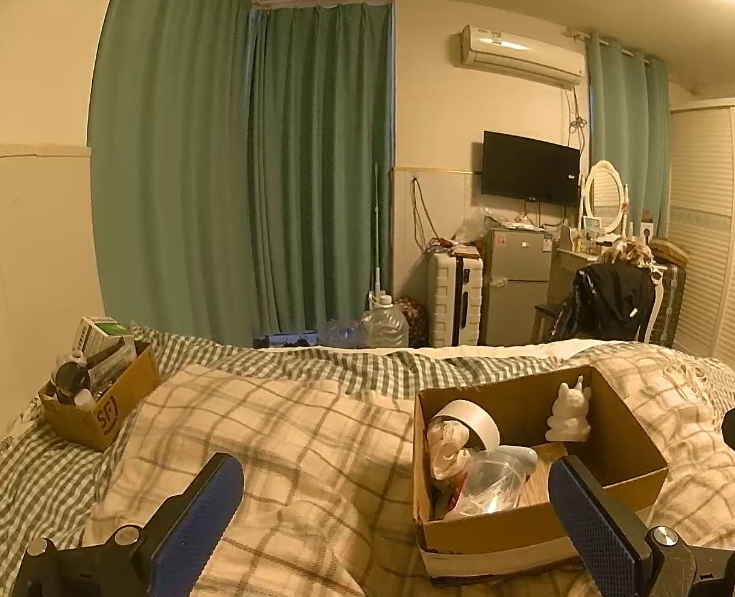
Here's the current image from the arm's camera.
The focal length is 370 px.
Tell me how far into the scene the spot at pixel [362, 113] sits, measured from the camera.
A. 318 cm
B. 153 cm
C. 220 cm
Answer: C
What's the depth to the spot at pixel [265, 149]?
A. 224 cm
B. 77 cm
C. 382 cm
D. 131 cm
Answer: A
What's farther from the viewpoint: the spot at pixel [382, 195] or the spot at pixel [195, 78]?
A. the spot at pixel [195, 78]
B. the spot at pixel [382, 195]
Answer: B
Need the farther of the spot at pixel [177, 91] and the spot at pixel [405, 258] from the camera.
A. the spot at pixel [177, 91]
B. the spot at pixel [405, 258]
Answer: B
how far away is the spot at pixel [186, 296] from the camera in this shot
A. 141 cm
B. 301 cm
Answer: A
